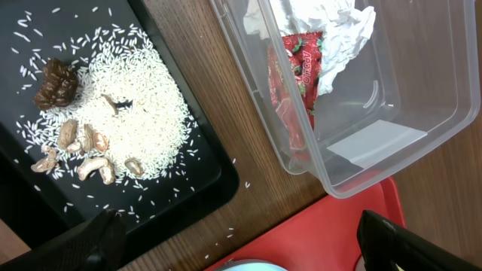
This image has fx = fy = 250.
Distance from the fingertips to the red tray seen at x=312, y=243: 29.5 cm.
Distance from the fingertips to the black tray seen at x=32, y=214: 23.8 cm.
